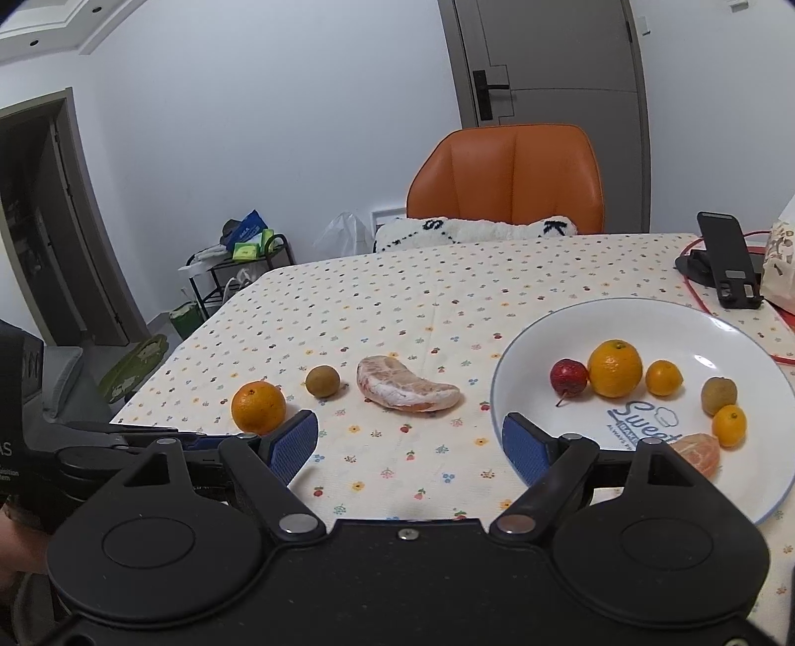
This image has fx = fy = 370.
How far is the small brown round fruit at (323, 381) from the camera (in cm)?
30.7
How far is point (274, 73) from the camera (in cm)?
145.4
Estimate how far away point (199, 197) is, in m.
1.884
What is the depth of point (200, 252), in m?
1.924
